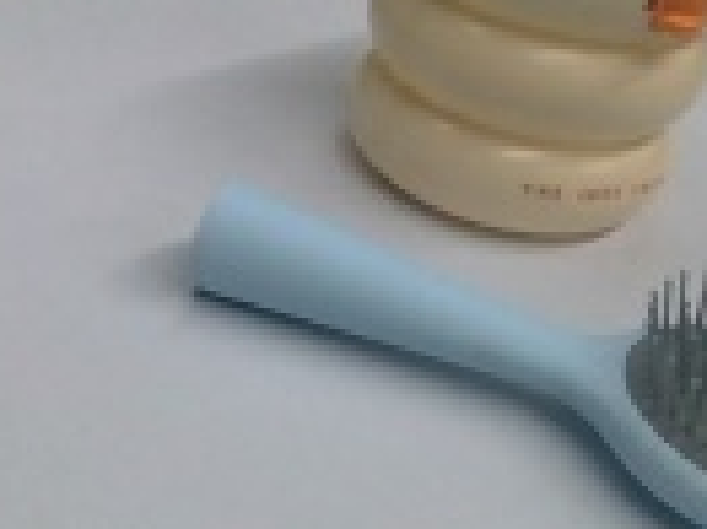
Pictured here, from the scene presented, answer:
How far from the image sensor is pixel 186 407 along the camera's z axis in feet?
0.899

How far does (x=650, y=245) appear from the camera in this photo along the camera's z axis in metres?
0.393

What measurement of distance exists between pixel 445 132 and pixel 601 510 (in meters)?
0.124

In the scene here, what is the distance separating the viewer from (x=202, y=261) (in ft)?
0.994

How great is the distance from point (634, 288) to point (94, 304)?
163 mm

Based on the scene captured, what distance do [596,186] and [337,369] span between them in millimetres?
107

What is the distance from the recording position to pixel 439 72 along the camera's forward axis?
348 mm

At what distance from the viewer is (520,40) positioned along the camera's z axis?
13.26 inches

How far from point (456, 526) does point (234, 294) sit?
0.269 ft

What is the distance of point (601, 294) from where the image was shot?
36.1cm

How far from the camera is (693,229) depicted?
1.343 feet

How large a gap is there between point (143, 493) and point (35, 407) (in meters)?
0.034

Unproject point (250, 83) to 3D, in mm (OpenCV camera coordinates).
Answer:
(-38, -66, 427)

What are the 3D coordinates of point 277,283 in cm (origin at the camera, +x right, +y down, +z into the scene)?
(-2.0, 0.5, 30.2)

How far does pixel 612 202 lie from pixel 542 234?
24 mm

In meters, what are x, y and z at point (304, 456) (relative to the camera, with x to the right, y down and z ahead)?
(-0.012, 0.044, 0.271)

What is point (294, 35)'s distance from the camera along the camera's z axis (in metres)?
0.473

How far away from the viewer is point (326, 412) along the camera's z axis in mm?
285
